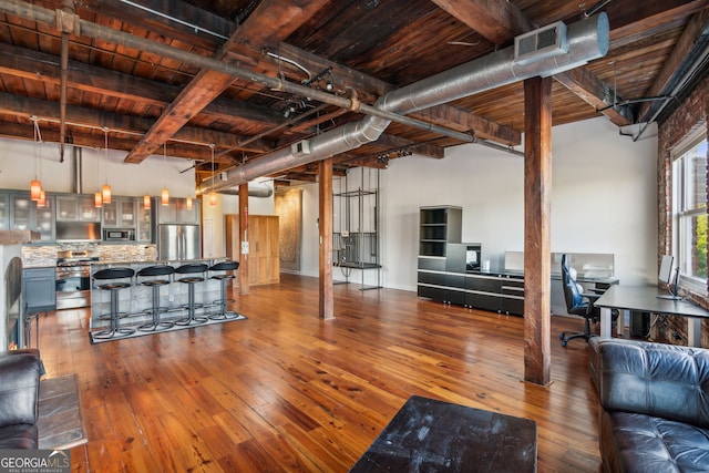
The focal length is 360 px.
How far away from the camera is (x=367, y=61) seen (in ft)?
12.2

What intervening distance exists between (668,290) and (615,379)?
138 inches

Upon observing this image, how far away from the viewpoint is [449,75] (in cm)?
330

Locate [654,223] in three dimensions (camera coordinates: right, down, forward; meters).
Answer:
(4.58, -0.20, 5.51)

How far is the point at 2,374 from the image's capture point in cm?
177

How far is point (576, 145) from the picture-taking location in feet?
20.2

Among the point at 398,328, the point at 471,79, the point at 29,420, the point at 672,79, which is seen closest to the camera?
the point at 29,420

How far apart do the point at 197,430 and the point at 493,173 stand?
6690mm

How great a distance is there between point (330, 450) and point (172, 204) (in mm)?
7558

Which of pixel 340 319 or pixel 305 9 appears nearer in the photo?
pixel 305 9

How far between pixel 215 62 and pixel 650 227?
638 cm

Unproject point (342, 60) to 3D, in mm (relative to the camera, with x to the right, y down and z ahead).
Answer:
(-120, -1812, 3709)

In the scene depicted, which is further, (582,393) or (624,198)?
(624,198)

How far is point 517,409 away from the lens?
3.01 metres

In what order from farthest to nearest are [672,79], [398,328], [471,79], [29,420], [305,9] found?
[398,328], [672,79], [471,79], [305,9], [29,420]

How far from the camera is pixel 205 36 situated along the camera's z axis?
115 inches

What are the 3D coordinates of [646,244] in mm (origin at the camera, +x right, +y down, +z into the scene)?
(4521, 120, 5582)

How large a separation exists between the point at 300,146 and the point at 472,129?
269 cm

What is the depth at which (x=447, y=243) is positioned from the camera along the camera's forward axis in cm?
745

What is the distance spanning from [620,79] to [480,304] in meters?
4.12

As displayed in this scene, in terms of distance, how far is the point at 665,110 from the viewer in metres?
4.86

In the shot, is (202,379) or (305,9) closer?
(305,9)

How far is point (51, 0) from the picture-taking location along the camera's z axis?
8.65 ft
